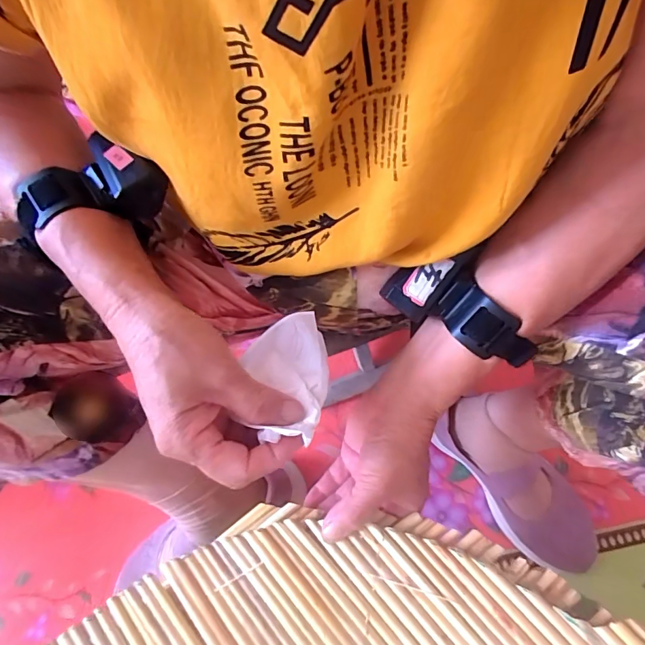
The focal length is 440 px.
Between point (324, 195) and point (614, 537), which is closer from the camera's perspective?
point (324, 195)

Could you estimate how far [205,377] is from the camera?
256mm

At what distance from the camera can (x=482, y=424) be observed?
19.57 inches

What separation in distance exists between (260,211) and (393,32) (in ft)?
0.404

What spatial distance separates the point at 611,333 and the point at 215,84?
11.14 inches

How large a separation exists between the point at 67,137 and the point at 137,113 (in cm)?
12.5

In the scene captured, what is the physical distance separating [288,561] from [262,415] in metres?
0.143

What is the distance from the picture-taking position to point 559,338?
1.061 feet

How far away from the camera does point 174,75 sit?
21.2 cm

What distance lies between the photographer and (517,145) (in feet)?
0.676

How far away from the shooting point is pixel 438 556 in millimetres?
329

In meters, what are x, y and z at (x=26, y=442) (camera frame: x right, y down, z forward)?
(-0.217, 0.088, 0.324)

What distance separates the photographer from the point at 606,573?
0.528 metres

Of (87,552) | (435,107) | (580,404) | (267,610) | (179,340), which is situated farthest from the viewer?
(87,552)

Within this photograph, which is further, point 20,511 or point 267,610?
point 20,511

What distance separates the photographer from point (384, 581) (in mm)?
324

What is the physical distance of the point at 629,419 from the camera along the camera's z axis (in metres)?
0.314

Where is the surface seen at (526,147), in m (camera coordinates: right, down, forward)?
(0.095, -0.081, 0.206)

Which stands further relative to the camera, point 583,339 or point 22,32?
point 583,339

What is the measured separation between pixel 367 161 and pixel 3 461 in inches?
12.79

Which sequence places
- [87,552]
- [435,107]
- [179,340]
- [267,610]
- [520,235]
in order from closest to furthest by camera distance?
[435,107] < [179,340] < [520,235] < [267,610] < [87,552]

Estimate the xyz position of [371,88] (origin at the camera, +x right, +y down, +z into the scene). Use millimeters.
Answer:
(23, -111, 210)

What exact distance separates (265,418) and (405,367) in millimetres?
121
